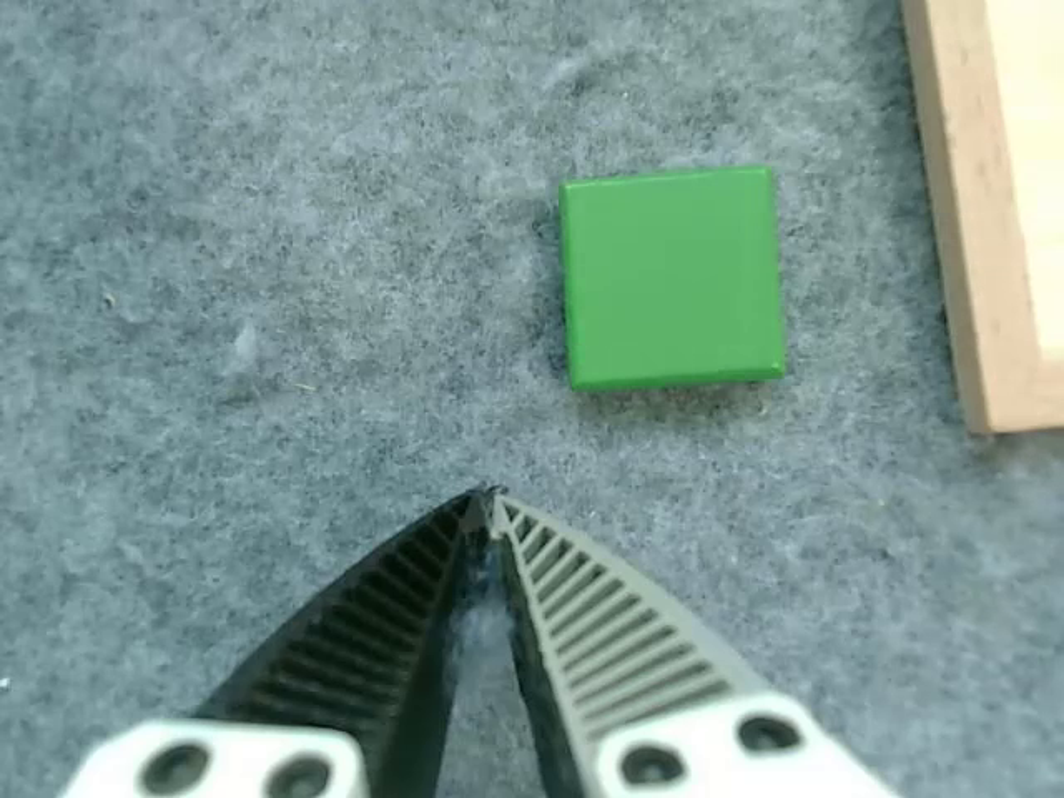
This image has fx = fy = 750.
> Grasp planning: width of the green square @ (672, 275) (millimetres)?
34 millimetres
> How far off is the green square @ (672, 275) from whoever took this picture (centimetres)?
12.2 centimetres
